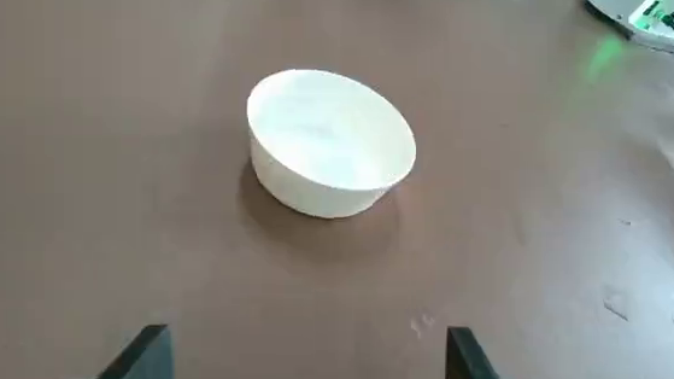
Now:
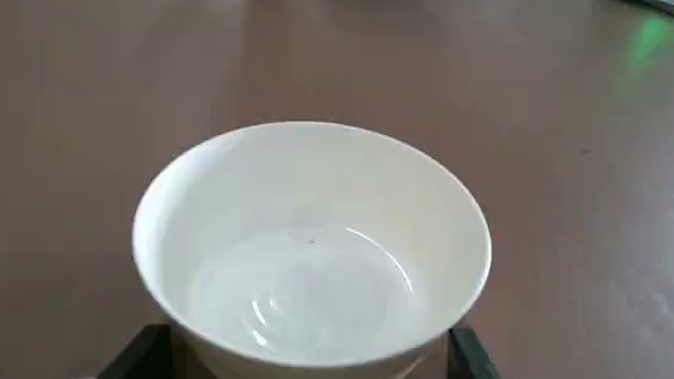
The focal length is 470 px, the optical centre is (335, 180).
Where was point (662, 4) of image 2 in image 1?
[622, 27]
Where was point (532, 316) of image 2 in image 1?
[432, 204]
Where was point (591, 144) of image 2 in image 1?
[511, 122]
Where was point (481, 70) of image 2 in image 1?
[456, 55]
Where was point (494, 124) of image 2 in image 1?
[451, 96]
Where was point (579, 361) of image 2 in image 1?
[449, 228]
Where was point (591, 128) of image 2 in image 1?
[516, 112]
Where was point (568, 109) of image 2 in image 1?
[506, 96]
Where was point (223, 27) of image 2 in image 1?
out of view
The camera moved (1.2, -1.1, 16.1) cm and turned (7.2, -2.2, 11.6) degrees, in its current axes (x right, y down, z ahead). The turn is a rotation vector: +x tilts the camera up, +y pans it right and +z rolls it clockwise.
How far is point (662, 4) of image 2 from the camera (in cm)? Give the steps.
Match in image 1: (622, 27)
Lens distortion: small
Without the rotation = (622, 27) rotated by (-7.2, 2.2, -11.6) degrees = (605, 32)
Parallax in x = 605 - 662 = -57 px
Pixels from centre = 605 - 335 = 270 px
Depth = (focal length * move right - pixels from centre * move ahead) / parallax = (470 * 1.2 - 270 * 16.1) / (-57) = (564 - 4347) / (-57) = -3783 / (-57) = 66.4 cm
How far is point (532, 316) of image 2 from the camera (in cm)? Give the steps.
Match in image 1: (432, 204)
Lens distortion: small
Without the rotation = (432, 204) rotated by (-7.2, 2.2, -11.6) degrees = (461, 242)
Parallax in y = 242 - 316 = -74 px
Pixels from centre = 242 - 180 = 62 px
Depth = (focal length * move down - pixels from centre * move ahead) / parallax = (470 * (-1.1) - 62 * 16.1) / (-74) = (-517 - 998.2) / (-74) = -1515.2 / (-74) = 20.5 cm
